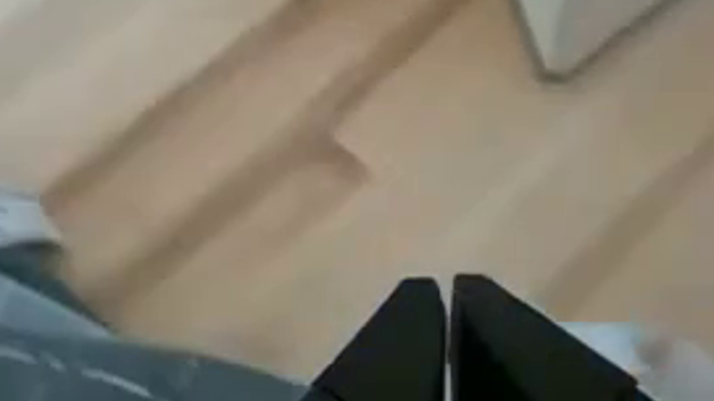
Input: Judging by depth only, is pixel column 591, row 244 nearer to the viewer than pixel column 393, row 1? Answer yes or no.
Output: yes
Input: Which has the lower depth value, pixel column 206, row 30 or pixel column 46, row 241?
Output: pixel column 46, row 241
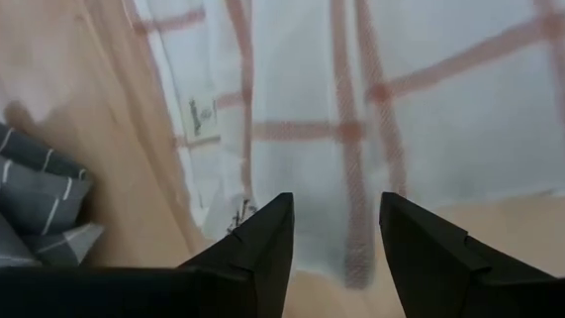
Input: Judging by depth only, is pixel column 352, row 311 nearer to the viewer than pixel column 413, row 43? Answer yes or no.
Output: no
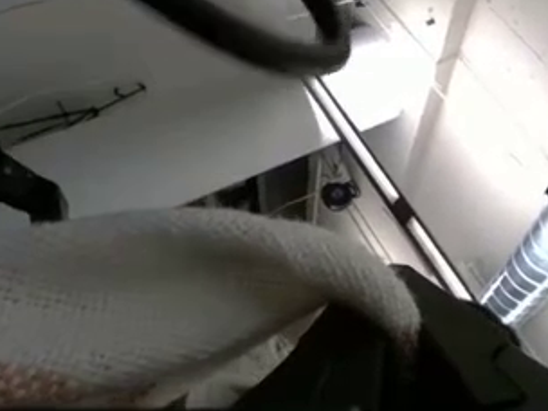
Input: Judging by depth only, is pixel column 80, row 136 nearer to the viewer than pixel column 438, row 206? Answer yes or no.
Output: yes
